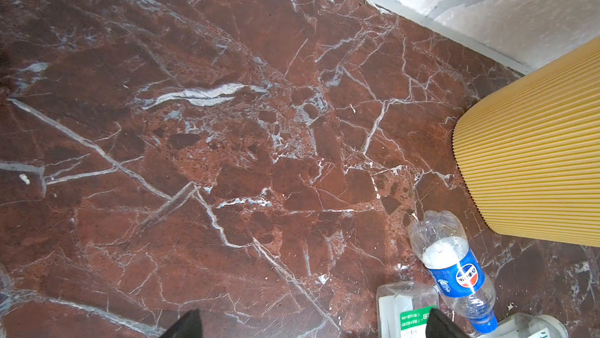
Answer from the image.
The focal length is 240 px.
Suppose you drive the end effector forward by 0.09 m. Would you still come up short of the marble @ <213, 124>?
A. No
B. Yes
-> B
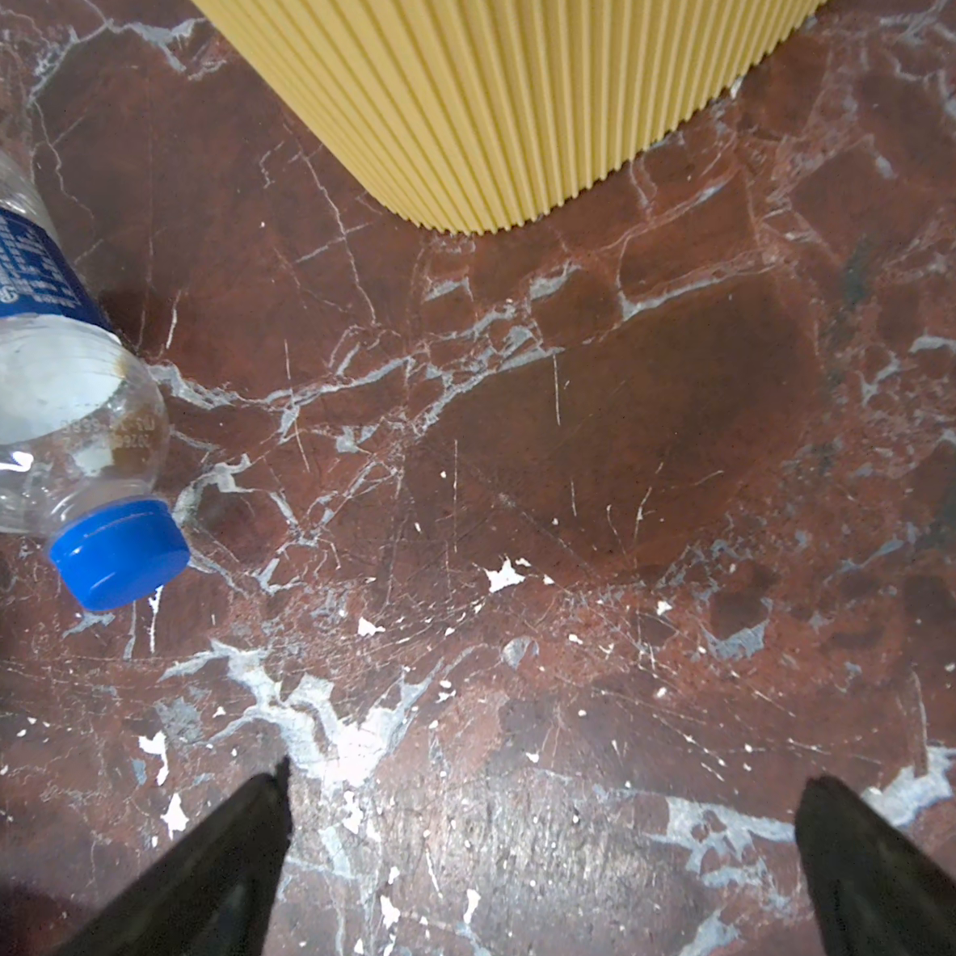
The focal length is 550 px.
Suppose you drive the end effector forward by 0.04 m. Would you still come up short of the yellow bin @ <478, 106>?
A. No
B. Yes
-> B
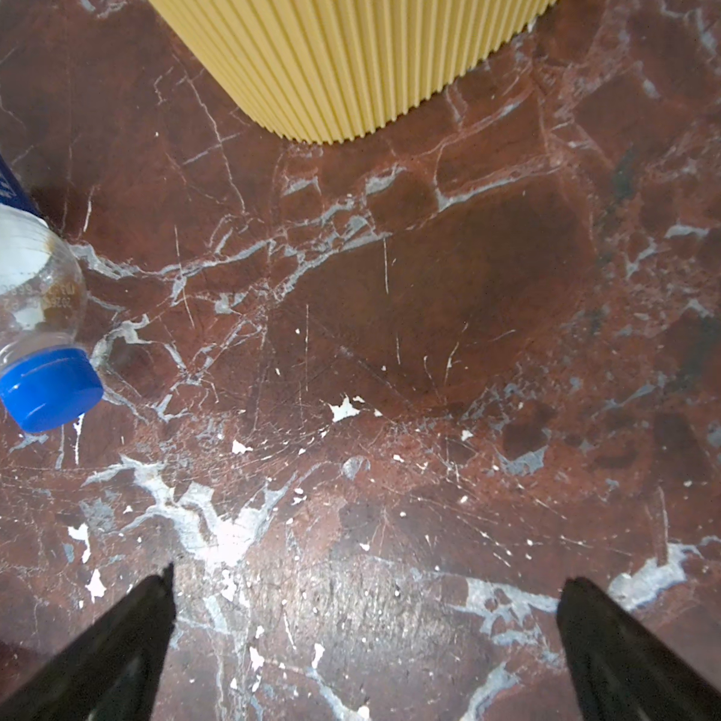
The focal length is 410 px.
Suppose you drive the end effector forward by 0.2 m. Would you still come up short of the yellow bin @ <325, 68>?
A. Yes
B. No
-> B
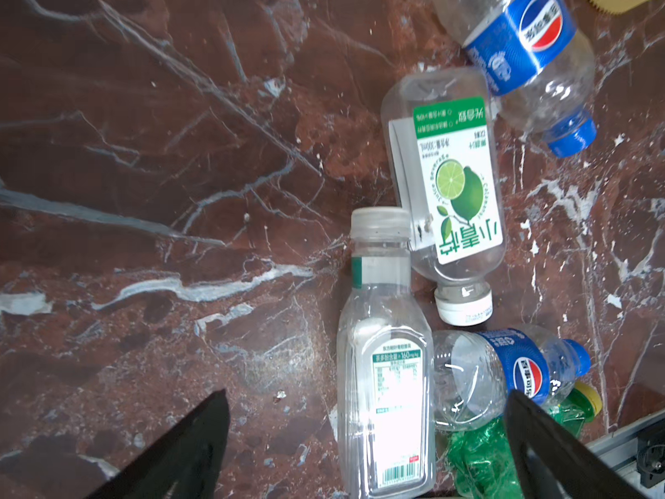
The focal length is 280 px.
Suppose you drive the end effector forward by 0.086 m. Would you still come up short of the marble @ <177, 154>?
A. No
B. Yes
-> B
